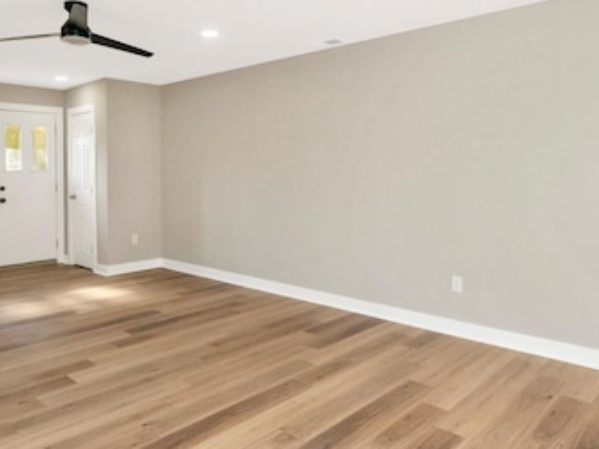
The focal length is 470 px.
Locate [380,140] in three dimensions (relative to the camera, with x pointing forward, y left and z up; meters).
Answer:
(4.57, -0.76, 0.83)

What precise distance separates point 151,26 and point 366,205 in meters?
2.61

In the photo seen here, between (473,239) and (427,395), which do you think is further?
(473,239)

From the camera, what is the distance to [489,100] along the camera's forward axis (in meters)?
3.93

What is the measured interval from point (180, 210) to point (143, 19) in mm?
3303

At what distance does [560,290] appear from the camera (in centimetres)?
376

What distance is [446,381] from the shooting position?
3.38m

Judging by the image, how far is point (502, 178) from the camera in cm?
393

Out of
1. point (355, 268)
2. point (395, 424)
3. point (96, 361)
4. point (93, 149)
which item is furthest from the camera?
point (93, 149)

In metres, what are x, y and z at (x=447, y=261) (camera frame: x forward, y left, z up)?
(4.28, -1.26, -0.29)

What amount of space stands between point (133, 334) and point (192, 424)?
165 cm

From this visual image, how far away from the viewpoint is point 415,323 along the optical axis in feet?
14.8

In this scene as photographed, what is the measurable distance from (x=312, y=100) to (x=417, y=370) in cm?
289

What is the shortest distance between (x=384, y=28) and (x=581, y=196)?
6.89 feet

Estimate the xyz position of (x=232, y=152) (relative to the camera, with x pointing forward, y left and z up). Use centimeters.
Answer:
(587, 87, 93)

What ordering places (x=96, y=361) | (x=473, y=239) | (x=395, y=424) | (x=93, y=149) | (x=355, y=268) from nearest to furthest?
(x=395, y=424), (x=96, y=361), (x=473, y=239), (x=355, y=268), (x=93, y=149)

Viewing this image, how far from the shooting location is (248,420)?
2.76 metres

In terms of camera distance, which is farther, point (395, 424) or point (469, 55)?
point (469, 55)

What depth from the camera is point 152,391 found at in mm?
3065

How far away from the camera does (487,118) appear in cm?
395

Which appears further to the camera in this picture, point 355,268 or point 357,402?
point 355,268

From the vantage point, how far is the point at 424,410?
2.96 m

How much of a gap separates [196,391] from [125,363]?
73cm
